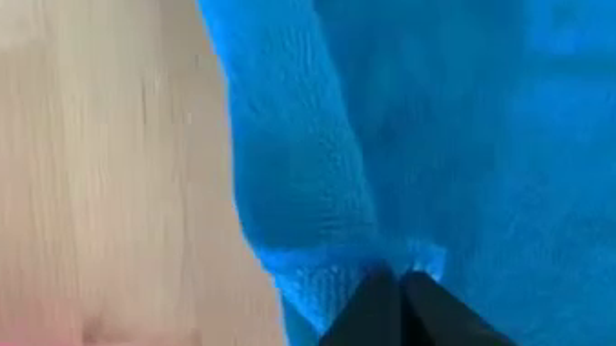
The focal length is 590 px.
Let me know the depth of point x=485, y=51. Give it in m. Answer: The camera is 0.206 meters from point x=485, y=51.
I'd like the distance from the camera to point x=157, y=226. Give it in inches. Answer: Estimated at 9.2 inches.
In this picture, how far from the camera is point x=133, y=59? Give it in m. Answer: About 0.251 meters from the camera.
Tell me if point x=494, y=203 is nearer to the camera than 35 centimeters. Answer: yes
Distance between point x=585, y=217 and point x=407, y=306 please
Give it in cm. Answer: They're about 12.6 centimeters apart.
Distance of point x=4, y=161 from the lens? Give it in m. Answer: The camera is 0.256 meters from point x=4, y=161.
